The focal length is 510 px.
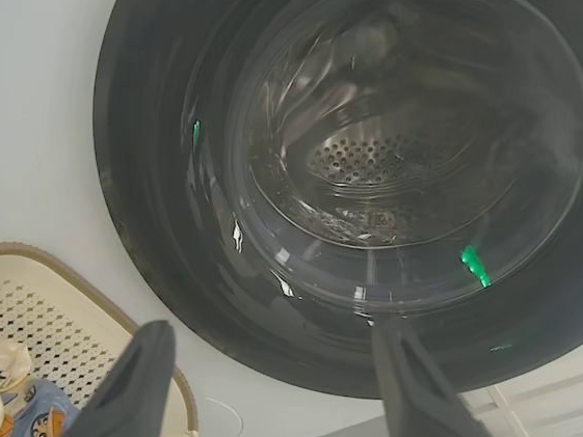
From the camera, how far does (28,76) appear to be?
1.275 feet

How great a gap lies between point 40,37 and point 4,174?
132 mm

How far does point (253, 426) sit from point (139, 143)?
40.7 cm

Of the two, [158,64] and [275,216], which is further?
[275,216]

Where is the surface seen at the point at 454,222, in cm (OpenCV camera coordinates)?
(15.5, 0.5, 49.0)

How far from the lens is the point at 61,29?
1.207 ft

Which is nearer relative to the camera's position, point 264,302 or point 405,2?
point 405,2

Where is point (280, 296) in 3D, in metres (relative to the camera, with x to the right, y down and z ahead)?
(-0.011, 0.075, 0.482)

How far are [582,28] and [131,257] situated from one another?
0.386 meters

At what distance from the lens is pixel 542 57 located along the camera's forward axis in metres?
0.381

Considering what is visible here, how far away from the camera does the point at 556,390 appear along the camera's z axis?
1623mm

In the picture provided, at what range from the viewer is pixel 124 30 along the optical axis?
1.125 ft

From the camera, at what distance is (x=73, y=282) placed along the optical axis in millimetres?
492

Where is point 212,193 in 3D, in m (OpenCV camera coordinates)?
(-0.066, -0.019, 0.426)

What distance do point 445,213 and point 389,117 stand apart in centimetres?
11.0

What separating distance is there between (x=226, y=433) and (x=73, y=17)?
507 mm

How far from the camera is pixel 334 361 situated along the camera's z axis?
504 millimetres

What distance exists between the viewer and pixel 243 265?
0.461 metres

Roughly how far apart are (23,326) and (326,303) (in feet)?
1.000

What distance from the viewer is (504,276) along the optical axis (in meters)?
0.465
